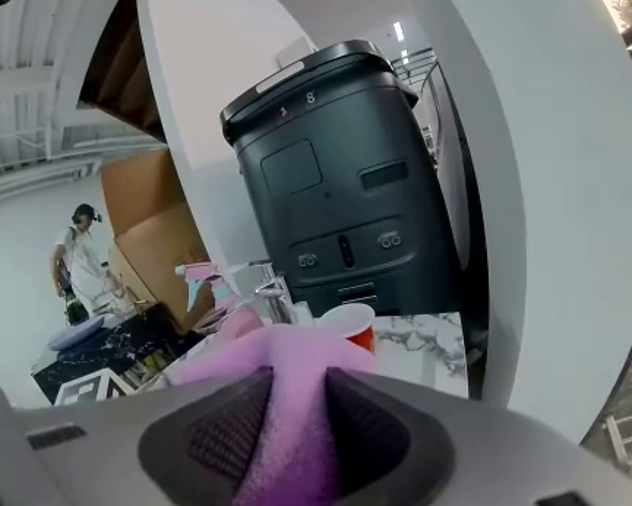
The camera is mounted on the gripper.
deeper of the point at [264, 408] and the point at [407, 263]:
point at [407, 263]
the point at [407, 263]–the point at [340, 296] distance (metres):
0.202
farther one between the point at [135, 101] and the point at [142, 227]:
point at [135, 101]
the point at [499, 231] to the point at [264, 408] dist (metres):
0.394
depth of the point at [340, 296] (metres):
0.616
